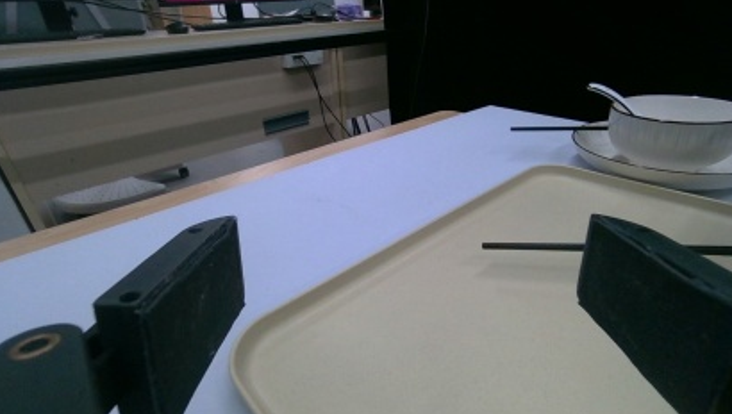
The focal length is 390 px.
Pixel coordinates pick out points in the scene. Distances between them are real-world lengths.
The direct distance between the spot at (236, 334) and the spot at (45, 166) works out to 1.270 metres.
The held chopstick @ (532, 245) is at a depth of 0.270 metres.
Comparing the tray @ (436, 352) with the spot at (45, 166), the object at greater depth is the spot at (45, 166).
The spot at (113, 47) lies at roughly 1.003 metres from the camera.
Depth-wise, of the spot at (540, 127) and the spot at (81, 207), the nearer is the spot at (540, 127).
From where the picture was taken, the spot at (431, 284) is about 0.262 metres away.
